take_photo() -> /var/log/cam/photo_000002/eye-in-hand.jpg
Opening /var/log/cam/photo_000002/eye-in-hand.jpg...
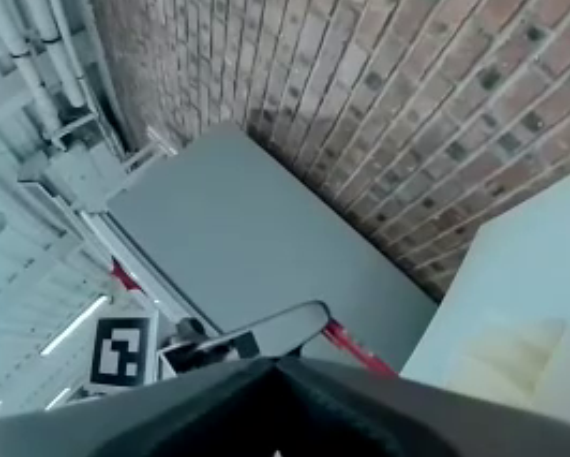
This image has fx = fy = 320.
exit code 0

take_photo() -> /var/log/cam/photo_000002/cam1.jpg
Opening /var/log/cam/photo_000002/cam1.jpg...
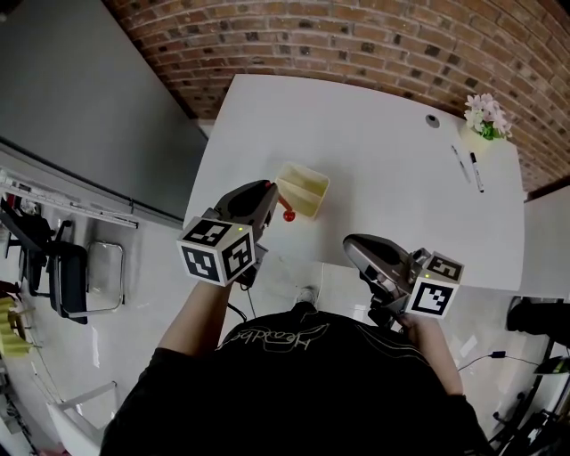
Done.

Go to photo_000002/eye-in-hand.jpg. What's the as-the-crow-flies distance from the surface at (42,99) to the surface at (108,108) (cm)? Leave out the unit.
76

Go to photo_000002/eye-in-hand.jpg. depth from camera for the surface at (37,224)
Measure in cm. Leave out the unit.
266

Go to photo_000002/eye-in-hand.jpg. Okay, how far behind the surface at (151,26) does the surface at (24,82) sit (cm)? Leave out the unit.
41

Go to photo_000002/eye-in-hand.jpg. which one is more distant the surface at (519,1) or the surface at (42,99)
surface at (42,99)

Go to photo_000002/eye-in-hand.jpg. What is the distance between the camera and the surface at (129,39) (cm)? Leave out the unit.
123

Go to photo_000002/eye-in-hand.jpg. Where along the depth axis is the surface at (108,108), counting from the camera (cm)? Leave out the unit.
211

